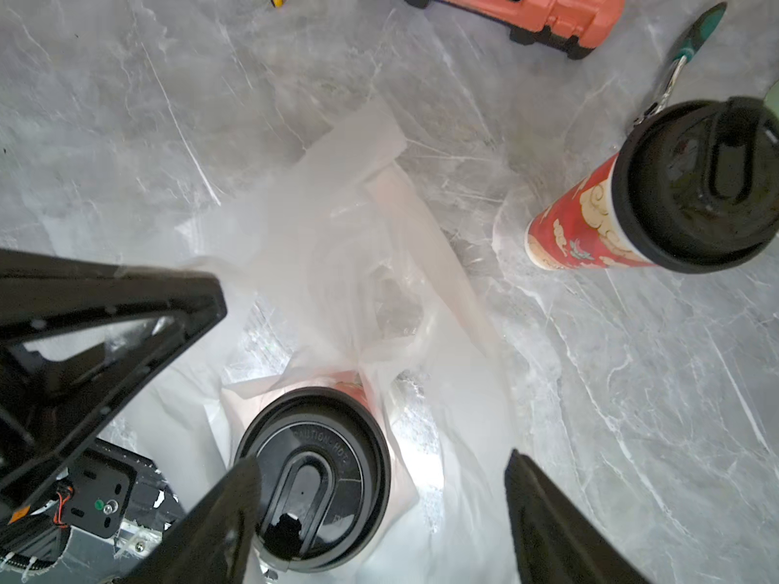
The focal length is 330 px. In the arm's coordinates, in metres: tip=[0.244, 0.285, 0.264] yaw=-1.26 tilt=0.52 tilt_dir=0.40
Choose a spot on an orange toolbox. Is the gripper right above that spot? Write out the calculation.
Orange toolbox: pixel (569, 25)
Going straight down, the gripper lands at: (388, 356)
Error right in the picture ≈ 0.172 m
Error up in the picture ≈ 0.301 m
Picture right, in the arm's axes = (cos(yaw), sin(yaw)) = (cos(-1.26), sin(-1.26)) = (0.306, -0.952)
Picture up, in the arm's axes = (-sin(yaw), cos(yaw)) = (0.952, 0.306)
Move = error right * picture right + error up * picture up = 0.172 * (0.306, -0.952) + 0.301 * (0.952, 0.306) = (0.339, -0.072) m
Goal = tip + move = (0.244, 0.285) + (0.339, -0.072) = (0.583, 0.213) m
Distance to move = sqrt(0.339^2 + (-0.072)^2) = 0.347 m
Lined up (within 0.02 m)? 0.347 >= 0.02, so no
